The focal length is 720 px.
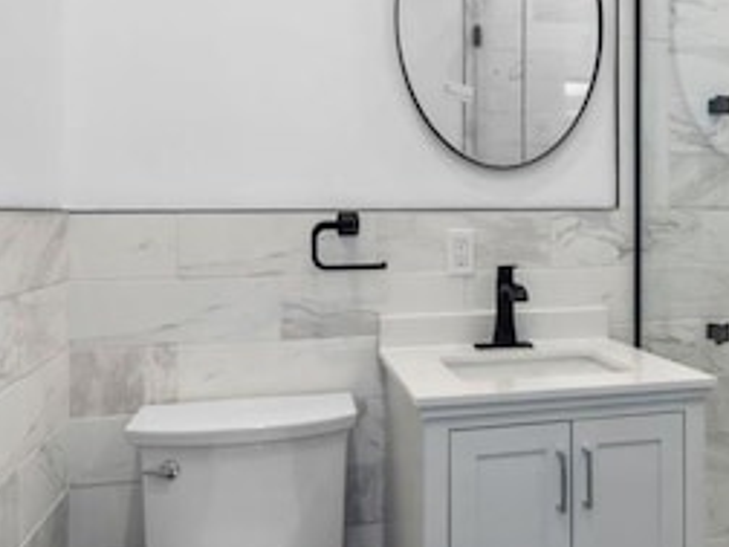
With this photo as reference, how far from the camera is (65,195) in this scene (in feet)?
5.48

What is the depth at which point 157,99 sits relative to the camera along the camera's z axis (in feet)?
5.50

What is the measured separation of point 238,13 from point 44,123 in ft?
1.59

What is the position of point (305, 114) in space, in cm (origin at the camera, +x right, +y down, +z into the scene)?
(-13, -38, 171)

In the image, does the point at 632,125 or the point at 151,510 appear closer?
the point at 151,510

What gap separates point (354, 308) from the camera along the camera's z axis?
174cm

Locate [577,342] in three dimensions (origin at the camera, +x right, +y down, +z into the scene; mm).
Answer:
(547, 171, 1773)

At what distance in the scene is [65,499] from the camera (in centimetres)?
170

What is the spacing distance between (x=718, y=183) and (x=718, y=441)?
630mm

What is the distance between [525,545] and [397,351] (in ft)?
1.81

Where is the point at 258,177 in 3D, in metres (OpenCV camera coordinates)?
(-0.23, -0.23, 1.71)

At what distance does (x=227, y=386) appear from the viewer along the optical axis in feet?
5.62

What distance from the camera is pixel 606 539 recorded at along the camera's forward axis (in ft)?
4.41

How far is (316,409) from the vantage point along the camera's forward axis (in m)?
1.60

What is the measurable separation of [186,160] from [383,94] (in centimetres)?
49

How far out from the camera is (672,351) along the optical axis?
5.68ft

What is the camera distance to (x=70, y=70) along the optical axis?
1.65 m

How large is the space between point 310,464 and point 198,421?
250 mm

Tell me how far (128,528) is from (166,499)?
0.86ft
